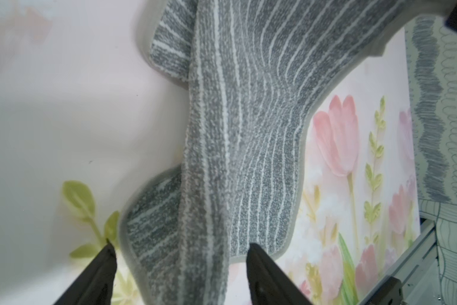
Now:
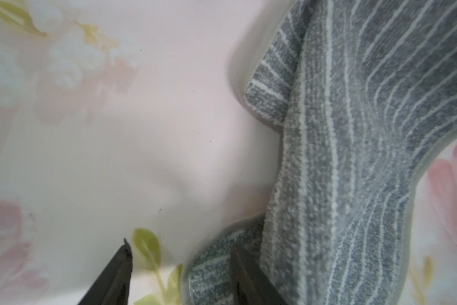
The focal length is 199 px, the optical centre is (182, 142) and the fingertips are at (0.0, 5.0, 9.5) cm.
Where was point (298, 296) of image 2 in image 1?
[205, 212]
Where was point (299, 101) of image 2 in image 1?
[196, 56]
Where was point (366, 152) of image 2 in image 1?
[252, 93]
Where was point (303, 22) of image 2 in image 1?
out of view
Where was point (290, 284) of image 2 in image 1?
[198, 205]
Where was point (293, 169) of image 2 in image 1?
[195, 114]
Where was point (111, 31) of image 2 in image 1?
out of view
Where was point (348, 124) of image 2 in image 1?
[234, 70]
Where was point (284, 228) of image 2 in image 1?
[192, 164]
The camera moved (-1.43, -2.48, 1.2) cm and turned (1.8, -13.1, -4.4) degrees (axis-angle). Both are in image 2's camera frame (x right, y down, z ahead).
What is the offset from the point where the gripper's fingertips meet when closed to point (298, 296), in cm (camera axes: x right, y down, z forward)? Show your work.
Same point in image 1: (205, 212)
Lens distortion: small
With the camera's turn undone = (205, 212) rotated by (-1.8, 13.1, 4.4) degrees = (248, 226)
Parallax in y = 226 − 296 = -70 px
Pixels from centre = 226 − 142 = 84 px
Depth = (focal length × move down − pixels from centre × move ahead) / parallax = (199 × (-2.48) − 84 × 1.2) / (-70) = (-493.52 − 100.8) / (-70) = -594.32 / (-70) = 8.5 cm
Right of the camera ≈ 5.0 cm
Down from the camera ≈ 6.2 cm
From the fingertips = (right, down, depth) − fingertips = (5.0, 6.2, 8.5) − (0.0, 5.0, 9.5) = (5.0, 1.2, -1.0) cm
Between the fingers? maybe
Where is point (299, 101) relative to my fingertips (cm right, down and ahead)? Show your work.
Same point in image 1: (196, 56)
Lens distortion: small, but non-square pixels can throw off triangulation
Depth ≈ 10.7 cm
Right of the camera = (x − centre x) × depth / focal length = (299 − 182) × 10.7 / 199 = 6.3 cm
Down from the camera = (y − centre y) × depth / focal length = (101 − 142) × 10.7 / 199 = -2.2 cm
From the fingertips = (right, down, depth) − fingertips = (6.3, -2.2, 10.7) − (0.0, 5.0, 9.5) = (6.3, -7.2, 1.2) cm
Between the fingers? no
